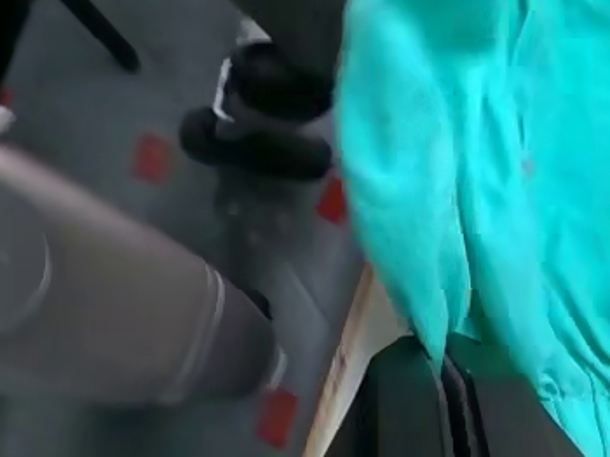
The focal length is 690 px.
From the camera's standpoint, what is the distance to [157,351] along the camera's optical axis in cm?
32.2

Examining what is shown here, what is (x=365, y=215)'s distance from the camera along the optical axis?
0.084m

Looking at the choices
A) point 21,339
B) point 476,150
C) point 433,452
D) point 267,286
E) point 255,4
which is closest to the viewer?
point 433,452

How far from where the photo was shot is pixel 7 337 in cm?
24.8

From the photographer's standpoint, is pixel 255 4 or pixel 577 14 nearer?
pixel 577 14

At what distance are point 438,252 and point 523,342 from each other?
2.2cm

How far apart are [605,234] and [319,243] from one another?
2.580ft

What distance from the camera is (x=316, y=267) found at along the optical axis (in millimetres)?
887

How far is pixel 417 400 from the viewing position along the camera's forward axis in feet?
0.242

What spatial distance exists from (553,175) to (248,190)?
31.51 inches

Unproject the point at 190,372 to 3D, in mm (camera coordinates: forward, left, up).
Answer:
(355, 58, -74)

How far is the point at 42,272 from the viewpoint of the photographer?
0.825 ft

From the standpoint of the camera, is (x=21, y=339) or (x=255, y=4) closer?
(x=21, y=339)

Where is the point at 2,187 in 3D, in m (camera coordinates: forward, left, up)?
(0.243, 0.102, 0.013)

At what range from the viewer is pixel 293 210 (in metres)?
0.900

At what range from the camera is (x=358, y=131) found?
84mm

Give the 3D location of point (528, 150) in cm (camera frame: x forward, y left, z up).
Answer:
(11.0, -3.6, 1.2)

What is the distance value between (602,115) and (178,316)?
247mm

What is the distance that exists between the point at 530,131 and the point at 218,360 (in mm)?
292

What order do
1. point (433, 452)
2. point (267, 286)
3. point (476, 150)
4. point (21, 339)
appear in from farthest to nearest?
point (267, 286) → point (21, 339) → point (476, 150) → point (433, 452)

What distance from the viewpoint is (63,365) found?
28.1 centimetres
